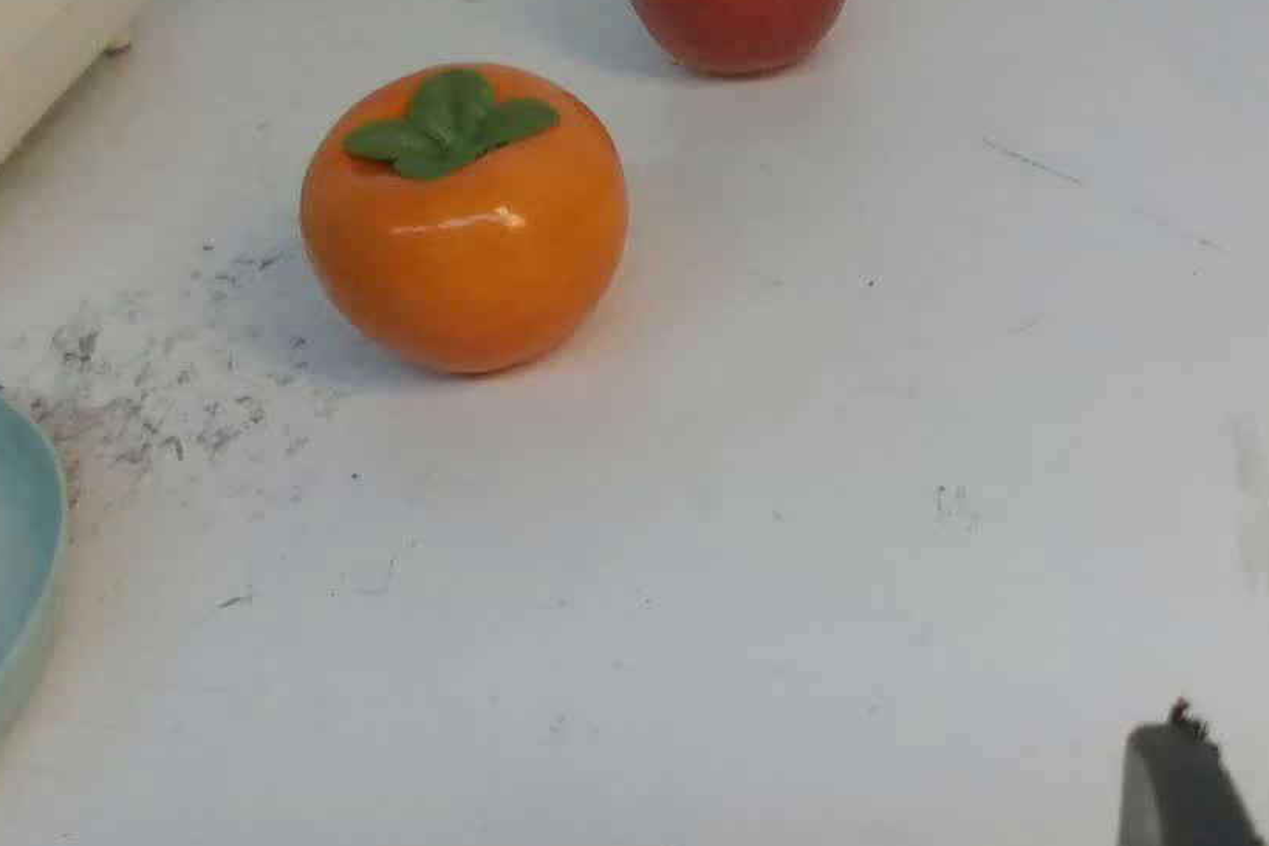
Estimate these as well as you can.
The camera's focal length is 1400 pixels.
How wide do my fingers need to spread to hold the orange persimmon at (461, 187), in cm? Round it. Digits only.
8
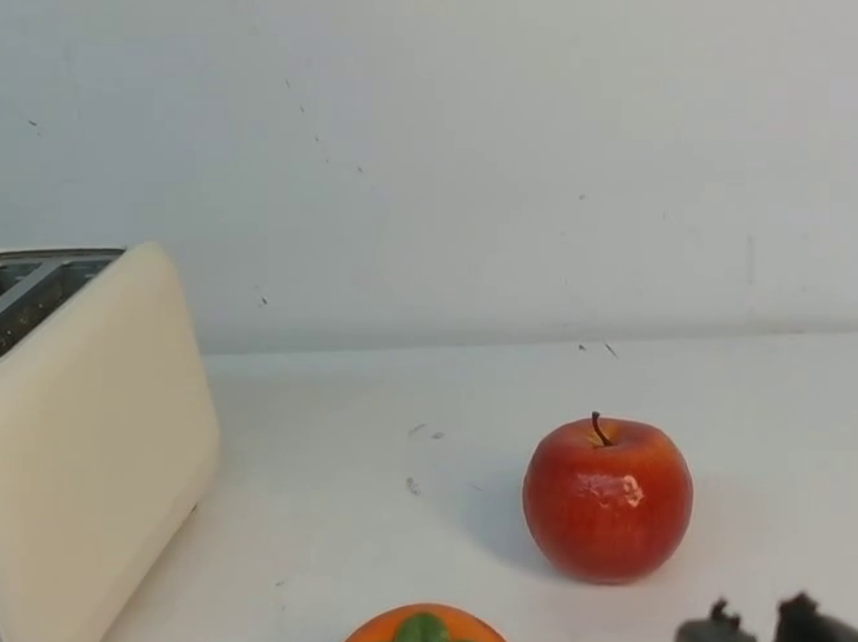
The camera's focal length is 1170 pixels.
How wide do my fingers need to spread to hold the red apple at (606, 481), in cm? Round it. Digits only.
8
